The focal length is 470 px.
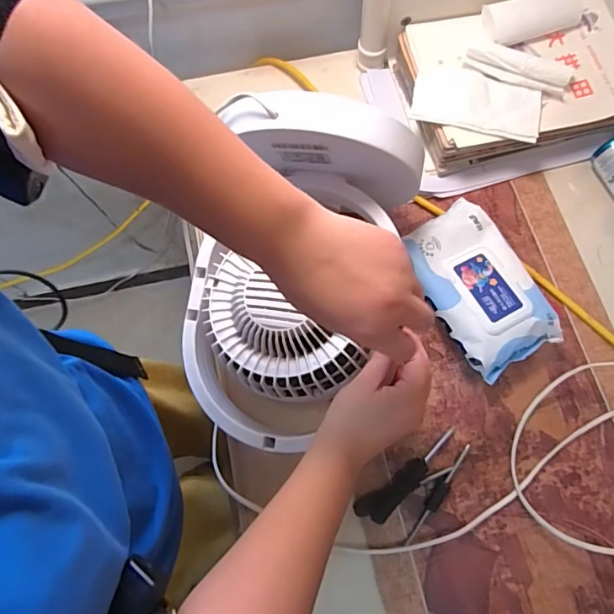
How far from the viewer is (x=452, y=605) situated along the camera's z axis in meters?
0.478

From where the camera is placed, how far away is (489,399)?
525mm

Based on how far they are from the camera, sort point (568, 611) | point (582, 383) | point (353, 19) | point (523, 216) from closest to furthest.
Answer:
1. point (568, 611)
2. point (582, 383)
3. point (523, 216)
4. point (353, 19)

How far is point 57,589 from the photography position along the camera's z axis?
0.224 m

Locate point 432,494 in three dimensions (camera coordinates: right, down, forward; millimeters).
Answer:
(133, 197, 498)

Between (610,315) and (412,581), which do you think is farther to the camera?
(610,315)

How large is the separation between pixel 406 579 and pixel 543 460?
19.2 cm

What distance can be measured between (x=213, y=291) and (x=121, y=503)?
0.196 meters

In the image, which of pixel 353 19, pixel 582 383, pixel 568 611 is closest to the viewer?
pixel 568 611

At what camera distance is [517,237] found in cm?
57.7

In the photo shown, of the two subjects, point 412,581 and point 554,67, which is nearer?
point 412,581

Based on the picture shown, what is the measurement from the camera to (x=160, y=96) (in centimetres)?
24.2

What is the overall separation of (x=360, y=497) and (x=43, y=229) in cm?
90.4

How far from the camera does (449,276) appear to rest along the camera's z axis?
0.510 metres

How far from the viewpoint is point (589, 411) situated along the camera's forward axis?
0.516 m

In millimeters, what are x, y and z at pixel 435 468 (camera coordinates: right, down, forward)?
(139, 174, 508)

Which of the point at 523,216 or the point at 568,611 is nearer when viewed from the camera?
the point at 568,611

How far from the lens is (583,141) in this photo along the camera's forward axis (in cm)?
60.3

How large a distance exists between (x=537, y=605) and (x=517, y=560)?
0.042 meters

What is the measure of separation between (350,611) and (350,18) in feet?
2.403

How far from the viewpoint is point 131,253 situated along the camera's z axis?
1.255 meters

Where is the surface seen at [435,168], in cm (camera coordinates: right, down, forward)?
(17.0, -18.5, 60.6)

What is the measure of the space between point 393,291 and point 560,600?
41.0 centimetres
